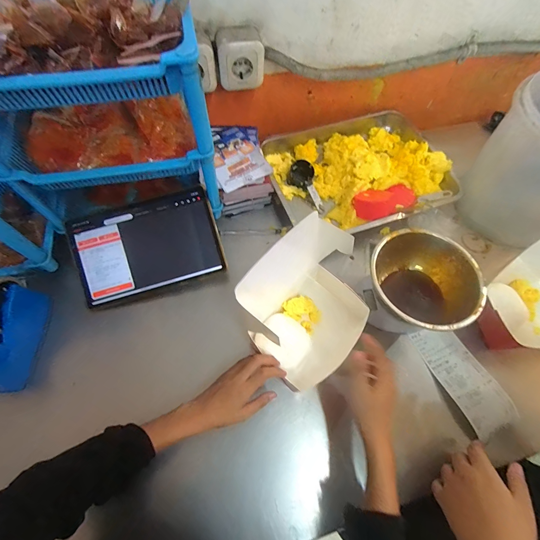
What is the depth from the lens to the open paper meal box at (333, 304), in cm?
45.5
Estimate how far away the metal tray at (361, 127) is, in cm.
65.1
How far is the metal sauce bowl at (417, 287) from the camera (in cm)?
49.5
